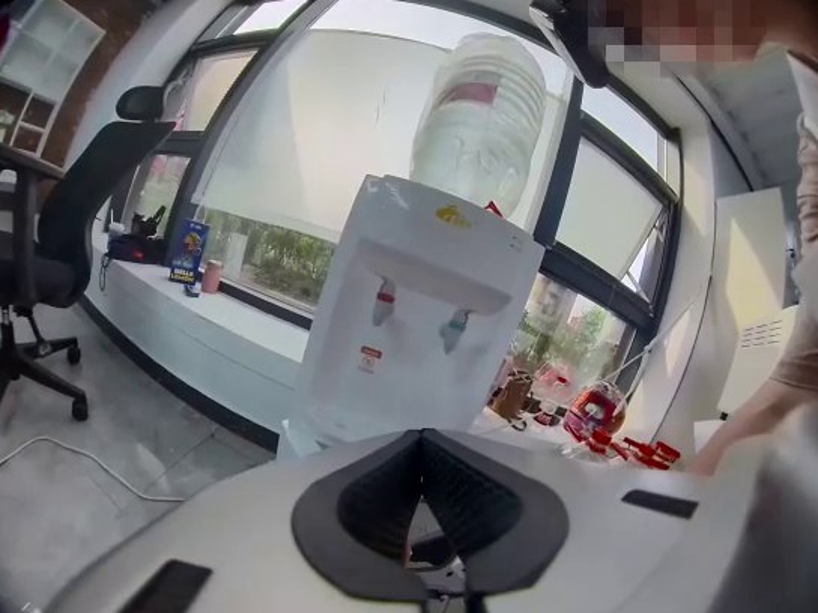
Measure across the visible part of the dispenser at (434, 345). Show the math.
Real size ~ 29.4 cm
Opposite edges: (317, 305), (498, 367)
Size in pixels = sqrt((498 - 317)**2 + (367 - 305)**2) = 191 px
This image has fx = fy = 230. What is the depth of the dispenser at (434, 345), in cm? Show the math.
Depth = focal length * real size / size in pixels = 230 * 29.4 / 191 = 35.4 cm
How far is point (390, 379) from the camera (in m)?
0.363
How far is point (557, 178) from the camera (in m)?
0.802
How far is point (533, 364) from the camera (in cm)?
115.0
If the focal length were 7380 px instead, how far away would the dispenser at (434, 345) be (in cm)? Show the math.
Depth = focal length * real size / size in pixels = 7380 * 29.4 / 191 = 1136.0 cm
